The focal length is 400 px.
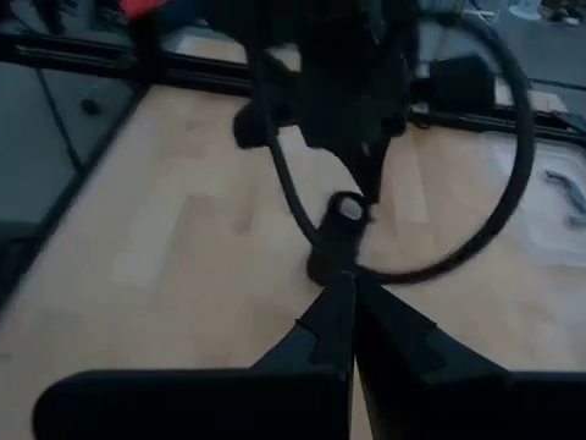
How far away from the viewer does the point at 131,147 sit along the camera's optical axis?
21.08 inches

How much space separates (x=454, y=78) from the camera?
24.9cm

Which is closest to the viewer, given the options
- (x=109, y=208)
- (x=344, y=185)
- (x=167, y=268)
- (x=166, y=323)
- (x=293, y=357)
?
(x=293, y=357)

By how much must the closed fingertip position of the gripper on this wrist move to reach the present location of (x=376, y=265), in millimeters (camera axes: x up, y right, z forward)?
(-32, 77, 330)

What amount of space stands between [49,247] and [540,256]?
1.821 ft

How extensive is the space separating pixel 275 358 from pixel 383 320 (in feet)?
0.08

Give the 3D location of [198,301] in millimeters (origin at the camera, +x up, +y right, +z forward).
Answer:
(-79, -91, 390)

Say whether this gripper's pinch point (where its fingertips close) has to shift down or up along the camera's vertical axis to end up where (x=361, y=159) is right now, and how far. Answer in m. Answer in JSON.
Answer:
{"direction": "up", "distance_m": 0.065}

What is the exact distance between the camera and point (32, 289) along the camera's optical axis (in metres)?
0.39

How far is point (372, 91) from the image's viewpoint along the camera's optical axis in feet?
0.77

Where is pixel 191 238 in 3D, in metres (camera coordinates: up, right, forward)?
(-0.021, -0.111, 0.441)

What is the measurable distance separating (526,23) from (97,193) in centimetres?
412.7

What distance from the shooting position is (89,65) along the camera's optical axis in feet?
2.11

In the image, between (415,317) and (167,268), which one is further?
(167,268)

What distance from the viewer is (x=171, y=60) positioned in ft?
2.18

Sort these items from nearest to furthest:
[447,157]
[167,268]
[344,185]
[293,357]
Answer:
1. [293,357]
2. [167,268]
3. [344,185]
4. [447,157]

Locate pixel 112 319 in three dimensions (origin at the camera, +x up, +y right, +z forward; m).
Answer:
(-0.091, -0.164, 0.369)

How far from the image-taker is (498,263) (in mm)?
455

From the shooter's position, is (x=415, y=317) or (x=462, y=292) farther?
(x=462, y=292)

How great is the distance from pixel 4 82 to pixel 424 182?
85.40 inches

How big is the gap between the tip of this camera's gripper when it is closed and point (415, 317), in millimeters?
32

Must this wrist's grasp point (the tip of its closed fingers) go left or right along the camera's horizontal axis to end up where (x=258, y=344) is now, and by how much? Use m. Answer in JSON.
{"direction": "left", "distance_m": 0.048}

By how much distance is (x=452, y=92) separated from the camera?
0.25m

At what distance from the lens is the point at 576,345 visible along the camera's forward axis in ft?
1.28

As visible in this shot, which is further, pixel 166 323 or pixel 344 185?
pixel 344 185

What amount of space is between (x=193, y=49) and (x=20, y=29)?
0.872 ft

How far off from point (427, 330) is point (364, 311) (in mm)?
17
